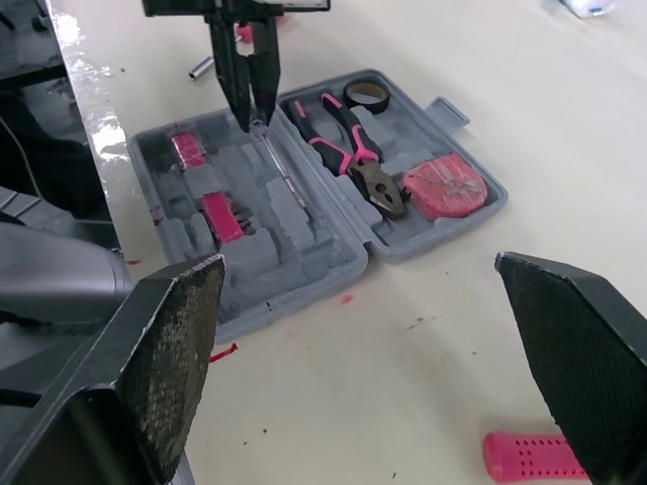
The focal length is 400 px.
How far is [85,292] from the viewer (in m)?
0.427

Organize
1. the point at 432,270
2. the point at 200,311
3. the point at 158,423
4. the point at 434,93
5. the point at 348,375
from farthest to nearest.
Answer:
1. the point at 434,93
2. the point at 432,270
3. the point at 348,375
4. the point at 200,311
5. the point at 158,423

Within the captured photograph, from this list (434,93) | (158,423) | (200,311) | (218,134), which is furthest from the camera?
(434,93)

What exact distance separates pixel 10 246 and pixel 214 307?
40.3 centimetres

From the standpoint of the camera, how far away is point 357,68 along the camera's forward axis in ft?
1.399

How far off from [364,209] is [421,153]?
80 millimetres

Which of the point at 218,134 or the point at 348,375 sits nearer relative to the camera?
the point at 348,375

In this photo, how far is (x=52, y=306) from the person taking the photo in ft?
1.366

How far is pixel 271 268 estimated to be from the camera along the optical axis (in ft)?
0.871

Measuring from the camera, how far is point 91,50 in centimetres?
44.4

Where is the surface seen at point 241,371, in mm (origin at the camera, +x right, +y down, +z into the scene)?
(-49, 76, 234)

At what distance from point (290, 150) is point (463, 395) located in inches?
8.53

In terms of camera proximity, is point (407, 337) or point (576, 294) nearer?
point (576, 294)

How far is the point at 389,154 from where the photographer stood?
33.5 centimetres

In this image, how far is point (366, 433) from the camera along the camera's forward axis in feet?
0.712

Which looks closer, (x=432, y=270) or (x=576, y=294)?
(x=576, y=294)

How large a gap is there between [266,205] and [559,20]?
493 millimetres

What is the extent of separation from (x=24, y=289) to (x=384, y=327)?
36.2 cm

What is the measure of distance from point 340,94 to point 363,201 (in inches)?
5.42

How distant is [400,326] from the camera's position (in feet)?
0.832

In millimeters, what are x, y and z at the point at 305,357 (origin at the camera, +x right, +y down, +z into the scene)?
(-11, 70, 240)

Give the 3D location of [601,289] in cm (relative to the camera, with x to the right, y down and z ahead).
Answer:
(5.1, 0.9, 7.1)

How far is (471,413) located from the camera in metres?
0.224
